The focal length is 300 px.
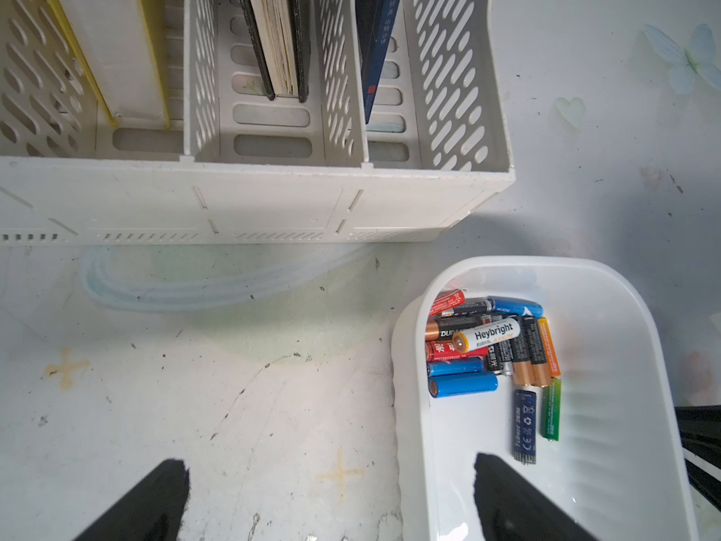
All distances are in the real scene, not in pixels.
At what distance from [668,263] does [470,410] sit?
0.25 metres

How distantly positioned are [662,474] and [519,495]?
0.20 m

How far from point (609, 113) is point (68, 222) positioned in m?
0.46

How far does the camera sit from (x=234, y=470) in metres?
0.18

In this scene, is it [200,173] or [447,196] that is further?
[447,196]

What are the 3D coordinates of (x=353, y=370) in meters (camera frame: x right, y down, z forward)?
(-0.006, 0.067, 0.213)

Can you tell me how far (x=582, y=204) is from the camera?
0.992ft

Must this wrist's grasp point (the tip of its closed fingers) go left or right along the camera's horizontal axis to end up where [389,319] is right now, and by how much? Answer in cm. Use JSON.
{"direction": "right", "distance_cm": 3.0}

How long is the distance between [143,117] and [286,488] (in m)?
0.24

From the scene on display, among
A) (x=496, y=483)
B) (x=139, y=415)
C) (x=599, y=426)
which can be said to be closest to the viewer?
(x=496, y=483)

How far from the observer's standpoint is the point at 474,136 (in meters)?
0.20

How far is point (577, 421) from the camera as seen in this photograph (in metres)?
0.24

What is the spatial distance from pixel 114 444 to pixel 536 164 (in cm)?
38.3

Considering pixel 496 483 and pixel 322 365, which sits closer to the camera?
pixel 496 483

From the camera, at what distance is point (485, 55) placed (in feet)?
0.61

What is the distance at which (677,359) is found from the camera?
11.68 inches

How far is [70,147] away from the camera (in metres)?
0.17

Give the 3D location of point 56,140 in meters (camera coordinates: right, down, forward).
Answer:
(-0.168, -0.067, 0.154)

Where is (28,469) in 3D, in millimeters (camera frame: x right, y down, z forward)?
(-192, 108, 150)

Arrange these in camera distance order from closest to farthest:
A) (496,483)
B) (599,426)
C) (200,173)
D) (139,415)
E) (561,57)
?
(496,483)
(200,173)
(139,415)
(599,426)
(561,57)

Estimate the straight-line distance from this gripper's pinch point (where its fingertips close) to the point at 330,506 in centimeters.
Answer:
13.4

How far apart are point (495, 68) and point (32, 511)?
34.9 centimetres

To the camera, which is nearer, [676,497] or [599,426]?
[676,497]

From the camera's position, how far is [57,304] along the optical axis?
171mm

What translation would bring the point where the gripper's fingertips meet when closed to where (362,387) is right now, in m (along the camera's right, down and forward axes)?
(0.010, 0.023, 0.121)

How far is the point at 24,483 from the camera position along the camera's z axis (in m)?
0.15

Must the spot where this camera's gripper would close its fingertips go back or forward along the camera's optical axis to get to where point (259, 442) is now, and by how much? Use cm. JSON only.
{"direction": "forward", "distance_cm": 9.5}
